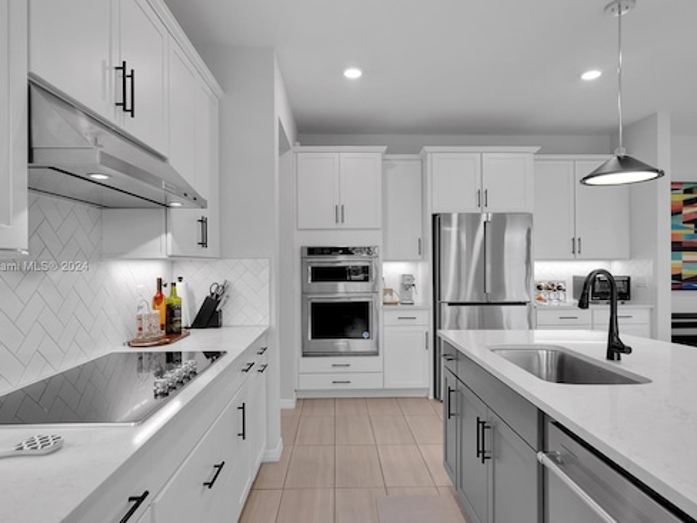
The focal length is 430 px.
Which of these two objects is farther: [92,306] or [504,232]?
[504,232]

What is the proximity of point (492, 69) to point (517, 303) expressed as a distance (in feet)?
7.04

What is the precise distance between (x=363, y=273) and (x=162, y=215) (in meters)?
2.24

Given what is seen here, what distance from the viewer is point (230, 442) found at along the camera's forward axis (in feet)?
6.39

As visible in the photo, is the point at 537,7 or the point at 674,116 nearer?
the point at 537,7

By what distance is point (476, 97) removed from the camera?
3.97 meters

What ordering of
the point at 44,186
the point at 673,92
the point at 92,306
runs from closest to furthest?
the point at 44,186
the point at 92,306
the point at 673,92

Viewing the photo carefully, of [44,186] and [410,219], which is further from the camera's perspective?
[410,219]

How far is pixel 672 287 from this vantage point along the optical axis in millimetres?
4998

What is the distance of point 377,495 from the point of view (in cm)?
247

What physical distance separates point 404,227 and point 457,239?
0.57 m

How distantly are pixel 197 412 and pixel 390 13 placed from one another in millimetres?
2443

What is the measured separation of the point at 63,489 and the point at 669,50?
4.11 metres

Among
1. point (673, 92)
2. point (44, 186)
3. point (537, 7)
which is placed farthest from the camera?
point (673, 92)

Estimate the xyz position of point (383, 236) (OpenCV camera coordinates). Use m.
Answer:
(0.36, -0.25, 4.41)

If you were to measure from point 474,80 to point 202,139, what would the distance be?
2.30m

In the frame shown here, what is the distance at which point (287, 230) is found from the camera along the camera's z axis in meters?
4.21

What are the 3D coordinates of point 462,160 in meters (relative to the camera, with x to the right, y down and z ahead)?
(1.15, -1.01, 4.36)

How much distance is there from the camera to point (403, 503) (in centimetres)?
236

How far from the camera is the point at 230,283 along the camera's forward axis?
291 cm

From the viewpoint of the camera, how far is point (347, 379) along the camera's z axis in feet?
13.9

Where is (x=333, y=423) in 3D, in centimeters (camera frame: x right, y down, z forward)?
(-12, 135, 361)

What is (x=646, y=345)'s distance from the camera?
6.65ft
